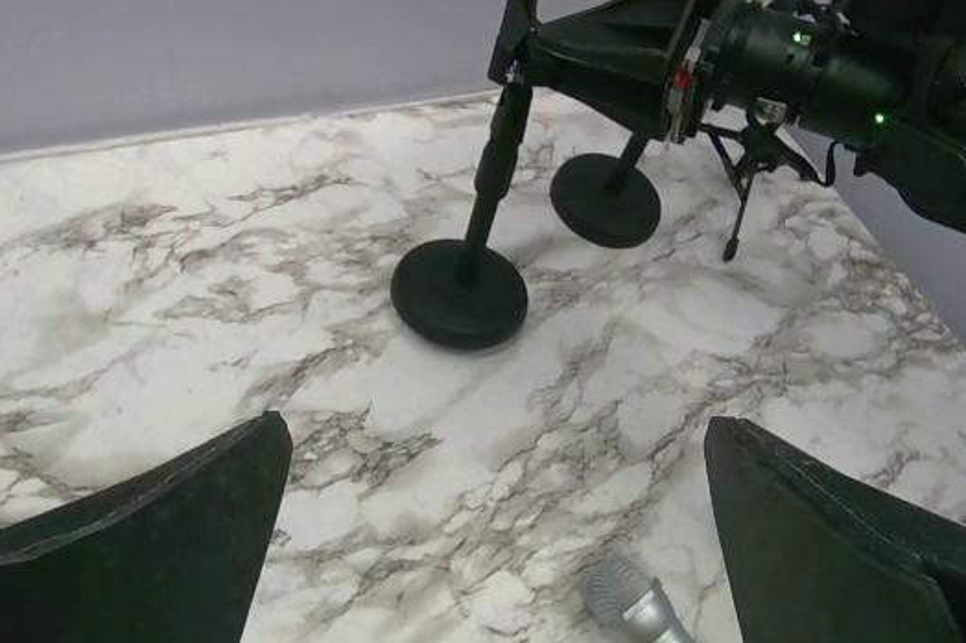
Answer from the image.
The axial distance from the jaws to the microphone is 8.7 cm.
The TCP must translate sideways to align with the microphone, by 6.7 cm right.
